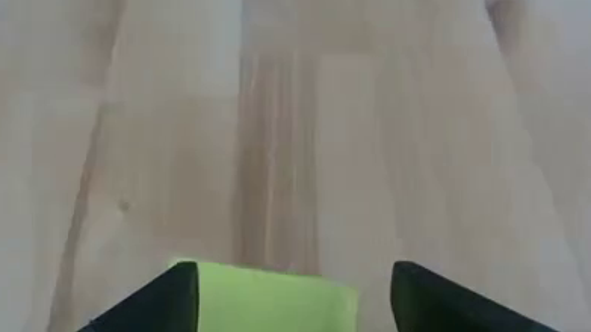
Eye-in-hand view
<question>how far away is the spot at pixel column 495, row 331 from the camera in this shot
Report lengths in cm.</question>
<answer>7.3</answer>
<question>If you measured straight from the spot at pixel column 50, row 104 to the spot at pixel column 268, row 26 with a ruler, what would you get in cm?</question>
<answer>8.4</answer>
<question>Compute the depth of the spot at pixel column 475, row 58 in camera coordinates. Report lengths in cm.</question>
<answer>18.3</answer>
<question>Tell me the distance from the camera to the spot at pixel column 245, row 61. Report lengths in cm.</question>
<answer>17.7</answer>
<question>Find the depth of the spot at pixel column 268, row 26. Report lengths in cm.</question>
<answer>18.8</answer>
<question>What's the length of the vector from the spot at pixel column 475, row 58 to the spot at pixel column 495, row 331 in cm?</question>
<answer>13.1</answer>
<question>Please report the distance between the lens and the spot at pixel column 21, row 98. Report lengths in cm.</question>
<answer>16.3</answer>
